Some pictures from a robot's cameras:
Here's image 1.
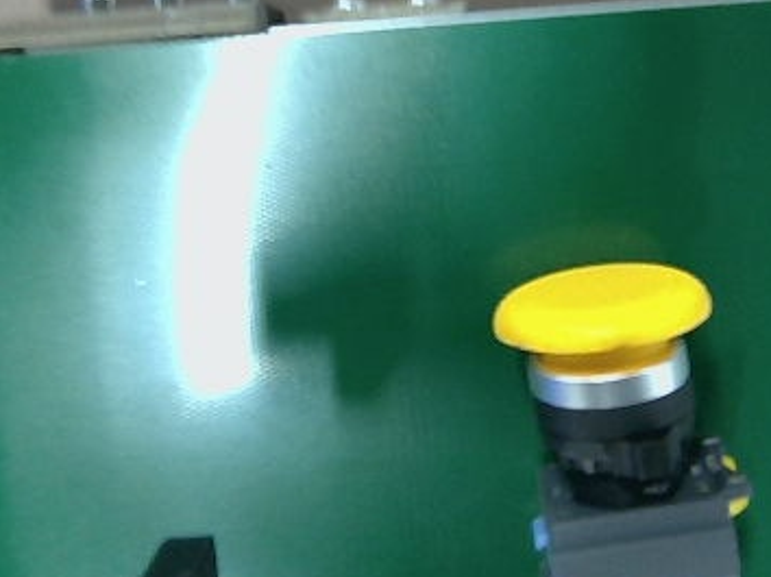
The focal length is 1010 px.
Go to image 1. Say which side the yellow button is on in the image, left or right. Right.
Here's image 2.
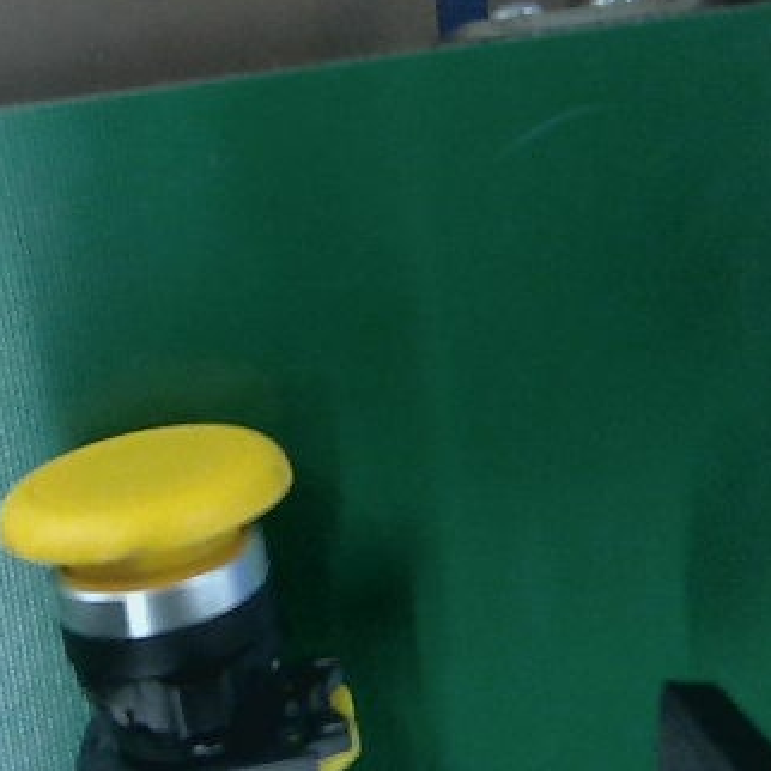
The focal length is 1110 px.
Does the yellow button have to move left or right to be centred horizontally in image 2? Right.
